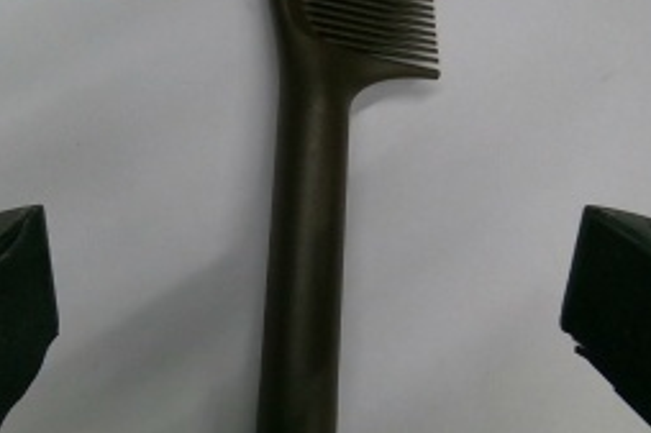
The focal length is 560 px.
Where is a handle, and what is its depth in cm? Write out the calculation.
Location: (298, 377)
Opposite edges: (266, 280), (338, 283)
Size in the image = sqrt((338 - 266)^2 + (283 - 280)^2) = 72 px
True size: about 1.7 cm
Distance = focal length * true size / size in the image = 560 * 1.7 / 72 = 13.2 cm
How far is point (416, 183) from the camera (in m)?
0.158
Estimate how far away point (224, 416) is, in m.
0.142
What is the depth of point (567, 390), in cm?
15.9
